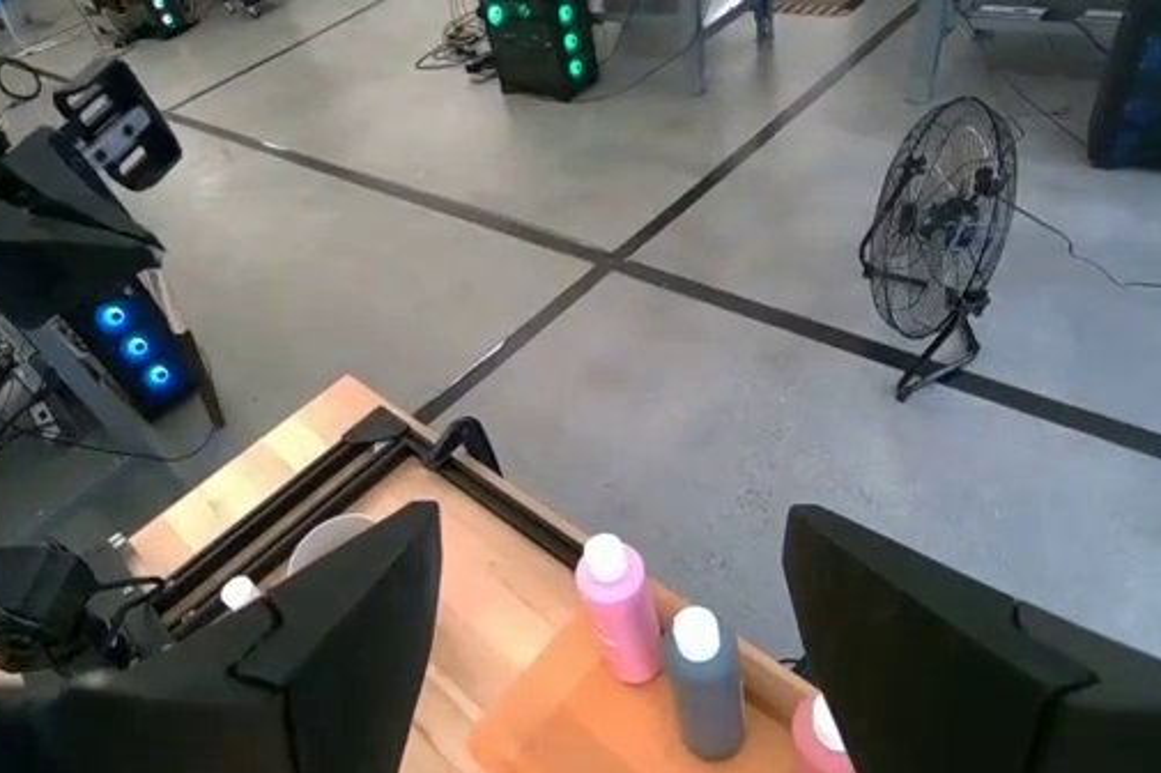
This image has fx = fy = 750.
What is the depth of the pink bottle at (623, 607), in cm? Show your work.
Physical size ≈ 4.5 cm
Edges: (592, 616), (652, 600)
Size in pixels = √((652 − 592)² + (616 − 600)²) = 62 px
Depth = focal length × physical size / size in pixels = 750 × 4.5 / 62 = 54.4 cm
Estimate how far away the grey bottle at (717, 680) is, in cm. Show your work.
Physical size ≈ 4.3 cm
Edges: (675, 687), (741, 677)
Size in pixels = √((741 − 675)² + (687 − 677)²) = 67 px
Depth = focal length × physical size / size in pixels = 750 × 4.3 / 67 = 48.1 cm
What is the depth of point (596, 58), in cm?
350.0
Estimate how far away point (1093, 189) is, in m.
2.234
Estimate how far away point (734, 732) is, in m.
0.532
